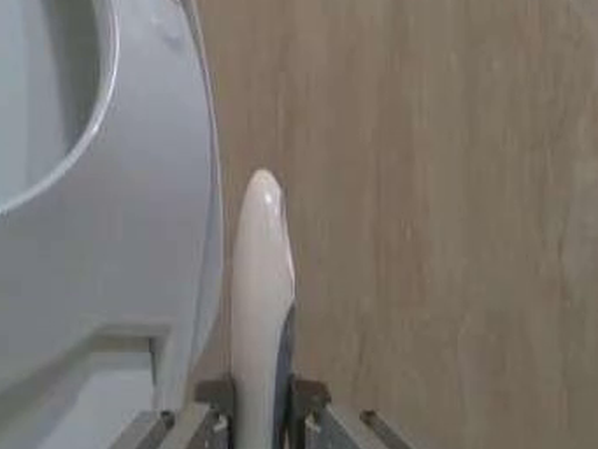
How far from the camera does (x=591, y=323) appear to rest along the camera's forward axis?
0.554m

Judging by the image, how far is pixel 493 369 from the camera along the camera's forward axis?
59.3 centimetres

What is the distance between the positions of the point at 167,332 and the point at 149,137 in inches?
3.81

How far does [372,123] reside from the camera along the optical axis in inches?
27.03

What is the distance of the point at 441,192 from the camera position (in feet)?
2.089

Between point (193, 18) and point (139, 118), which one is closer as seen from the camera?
point (139, 118)

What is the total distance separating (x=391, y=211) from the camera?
0.663m

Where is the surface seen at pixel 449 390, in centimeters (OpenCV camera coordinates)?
(15.4, 12.9, 61.2)

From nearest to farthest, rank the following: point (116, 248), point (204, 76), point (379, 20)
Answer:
point (116, 248) → point (204, 76) → point (379, 20)

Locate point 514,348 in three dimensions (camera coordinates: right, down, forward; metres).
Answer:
(0.209, 0.091, 0.585)

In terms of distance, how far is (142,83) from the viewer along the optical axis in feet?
1.170

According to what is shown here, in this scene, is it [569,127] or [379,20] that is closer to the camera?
[569,127]

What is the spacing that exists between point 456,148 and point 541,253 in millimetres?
118

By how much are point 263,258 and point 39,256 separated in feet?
0.537

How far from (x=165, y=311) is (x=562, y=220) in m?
0.400

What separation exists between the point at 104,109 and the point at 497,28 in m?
0.452

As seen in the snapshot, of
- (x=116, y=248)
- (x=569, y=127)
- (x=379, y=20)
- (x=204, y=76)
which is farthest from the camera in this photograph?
(x=379, y=20)

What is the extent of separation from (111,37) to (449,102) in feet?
1.347

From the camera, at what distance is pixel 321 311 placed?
27.41 inches

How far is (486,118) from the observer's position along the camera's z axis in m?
0.621

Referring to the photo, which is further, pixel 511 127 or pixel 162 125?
pixel 511 127

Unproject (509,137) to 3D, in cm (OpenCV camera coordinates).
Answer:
(21.3, -6.7, 60.7)

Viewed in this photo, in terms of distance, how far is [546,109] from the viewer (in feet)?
1.944
